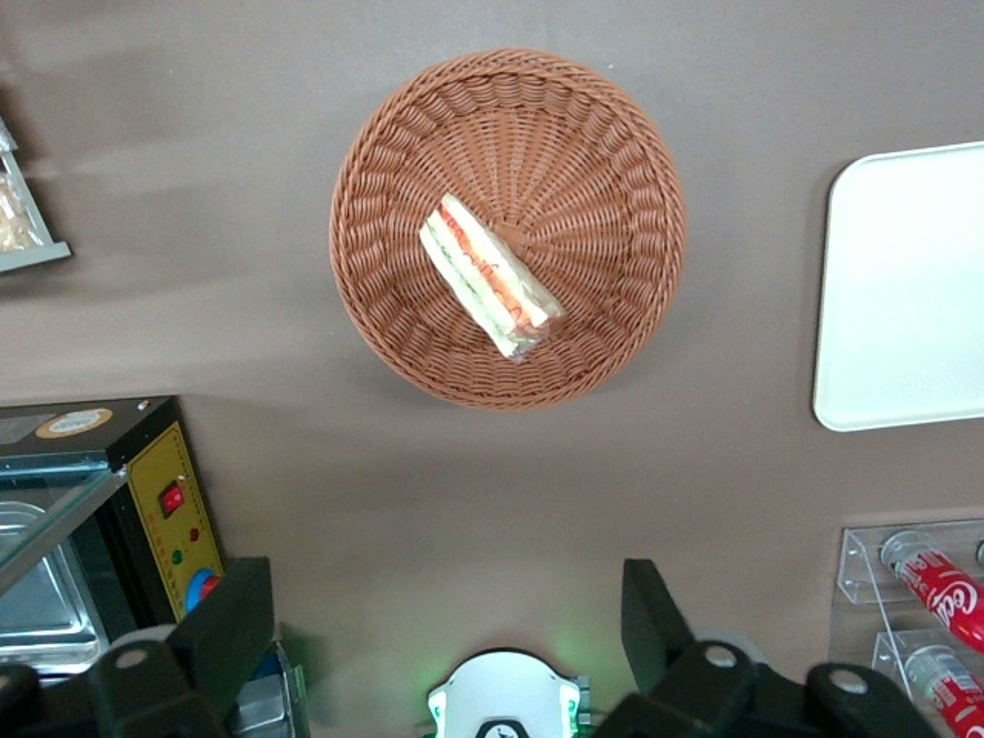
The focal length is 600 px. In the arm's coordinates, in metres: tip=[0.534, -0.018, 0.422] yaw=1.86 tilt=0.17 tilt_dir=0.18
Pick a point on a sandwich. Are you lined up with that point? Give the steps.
Sandwich: pixel (488, 274)
Spot straight below the gripper: (485, 309)
Gap right in the picture ≈ 0.003 m
Gap up in the picture ≈ 0.024 m
Picture right, in the arm's axes = (cos(yaw), sin(yaw)) = (cos(1.86), sin(1.86)) = (-0.285, 0.958)
Picture up, in the arm's axes = (-sin(yaw), cos(yaw)) = (-0.958, -0.285)
Move = gap right × picture right + gap up × picture up = 0.003 × (-0.285, 0.958) + 0.024 × (-0.958, -0.285) = (-0.024, -0.004) m
Target = tip + move = (0.534, -0.018) + (-0.024, -0.004) = (0.510, -0.022) m
Distance to move = √((-0.024)² + (-0.004)²) = 0.024 m
Lined up (within 0.02 m)? 0.024 ≥ 0.02, so no
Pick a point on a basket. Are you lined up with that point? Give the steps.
Basket: pixel (386, 152)
Spot straight below the gripper: (485, 309)
Gap right in the picture ≈ -0.079 m
Gap up in the picture ≈ 0.115 m
Picture right, in the arm's axes = (cos(yaw), sin(yaw)) = (cos(1.86), sin(1.86)) = (-0.285, 0.958)
Picture up, in the arm's axes = (-sin(yaw), cos(yaw)) = (-0.958, -0.285)
Move = gap right × picture right + gap up × picture up = -0.079 × (-0.285, 0.958) + 0.115 × (-0.958, -0.285) = (-0.088, -0.108) m
Target = tip + move = (0.534, -0.018) + (-0.088, -0.108) = (0.446, -0.126) m
Distance to move = √((-0.088)² + (-0.108)²) = 0.139 m
Lined up (within 0.02 m)? 0.139 ≥ 0.02, so no
